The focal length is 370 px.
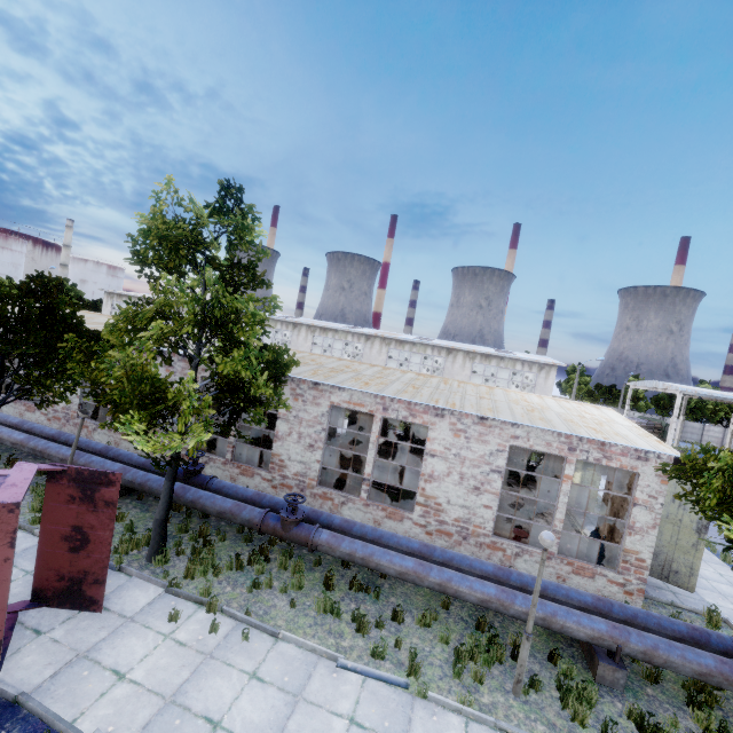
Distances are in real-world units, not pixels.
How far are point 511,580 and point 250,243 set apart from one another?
11.2 metres

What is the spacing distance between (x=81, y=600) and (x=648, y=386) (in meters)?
59.6

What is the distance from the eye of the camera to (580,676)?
836 cm

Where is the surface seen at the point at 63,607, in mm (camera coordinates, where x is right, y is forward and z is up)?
(-6296, 7617, -5011)

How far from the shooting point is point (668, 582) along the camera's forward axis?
13.1 metres

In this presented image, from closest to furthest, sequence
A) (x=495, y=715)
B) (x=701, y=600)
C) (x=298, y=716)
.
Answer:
(x=298, y=716)
(x=495, y=715)
(x=701, y=600)

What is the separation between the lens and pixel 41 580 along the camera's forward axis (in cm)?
755

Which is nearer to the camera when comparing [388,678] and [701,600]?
[388,678]

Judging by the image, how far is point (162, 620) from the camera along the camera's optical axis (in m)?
7.90

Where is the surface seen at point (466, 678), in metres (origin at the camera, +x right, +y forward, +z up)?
(2.12, 7.77, -6.61)

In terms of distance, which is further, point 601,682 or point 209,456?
point 209,456

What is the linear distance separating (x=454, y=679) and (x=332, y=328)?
31345mm

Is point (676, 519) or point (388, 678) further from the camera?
point (676, 519)

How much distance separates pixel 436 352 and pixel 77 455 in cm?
2779

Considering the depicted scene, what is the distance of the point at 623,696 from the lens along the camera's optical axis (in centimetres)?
800

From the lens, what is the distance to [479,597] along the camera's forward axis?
8.89 m

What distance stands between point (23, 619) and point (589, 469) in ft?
72.2

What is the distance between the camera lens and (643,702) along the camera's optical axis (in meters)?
7.94

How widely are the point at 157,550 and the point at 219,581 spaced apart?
6.09 feet

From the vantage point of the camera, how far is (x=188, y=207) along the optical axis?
912cm

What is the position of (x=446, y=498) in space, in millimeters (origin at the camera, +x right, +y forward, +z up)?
(2691, 12391, -4472)

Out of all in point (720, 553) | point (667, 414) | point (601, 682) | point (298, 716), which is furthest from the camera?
point (667, 414)

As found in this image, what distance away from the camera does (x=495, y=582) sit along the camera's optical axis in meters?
9.77
